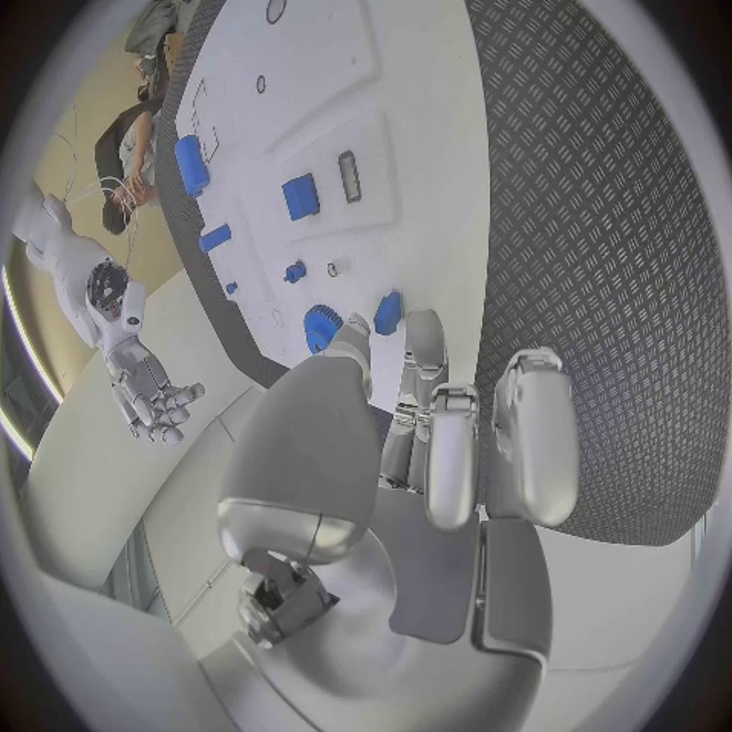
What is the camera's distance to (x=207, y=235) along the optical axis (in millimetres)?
170

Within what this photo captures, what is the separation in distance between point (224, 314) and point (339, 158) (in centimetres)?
43.9

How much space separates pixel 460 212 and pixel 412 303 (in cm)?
5.9

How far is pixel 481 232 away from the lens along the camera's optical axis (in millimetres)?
87

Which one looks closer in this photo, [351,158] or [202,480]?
[351,158]

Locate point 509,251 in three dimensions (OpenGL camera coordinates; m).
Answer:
(0.067, 0.044, -0.079)

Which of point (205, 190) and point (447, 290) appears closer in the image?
point (447, 290)

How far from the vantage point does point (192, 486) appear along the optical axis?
91.9cm

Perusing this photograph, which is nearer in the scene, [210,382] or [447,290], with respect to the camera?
[447,290]

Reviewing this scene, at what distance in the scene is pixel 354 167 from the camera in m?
0.098

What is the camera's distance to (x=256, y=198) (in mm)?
157

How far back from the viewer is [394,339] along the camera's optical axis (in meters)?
0.163

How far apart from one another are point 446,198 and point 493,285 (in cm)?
4.5

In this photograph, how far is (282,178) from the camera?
5.05 inches

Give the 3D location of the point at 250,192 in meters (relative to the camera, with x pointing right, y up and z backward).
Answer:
(-0.112, 0.135, -0.157)

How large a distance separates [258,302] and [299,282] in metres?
0.117

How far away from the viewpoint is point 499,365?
11.9 centimetres

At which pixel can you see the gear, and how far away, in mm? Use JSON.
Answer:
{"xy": [322, 326], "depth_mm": 191}
